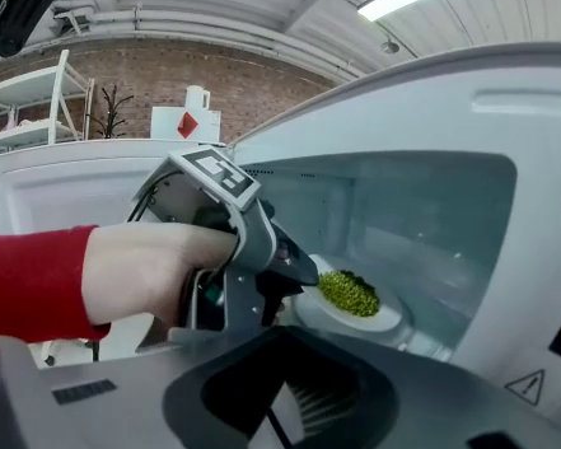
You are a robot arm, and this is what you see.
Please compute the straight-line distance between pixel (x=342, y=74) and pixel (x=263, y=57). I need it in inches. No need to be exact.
38 inches
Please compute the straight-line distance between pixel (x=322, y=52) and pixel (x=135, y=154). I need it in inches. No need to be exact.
93 inches
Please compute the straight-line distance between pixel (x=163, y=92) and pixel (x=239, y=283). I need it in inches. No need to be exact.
85 inches
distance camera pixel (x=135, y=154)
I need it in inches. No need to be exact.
7 inches
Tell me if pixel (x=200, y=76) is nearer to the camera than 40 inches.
no
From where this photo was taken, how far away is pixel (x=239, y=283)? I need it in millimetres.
123 millimetres
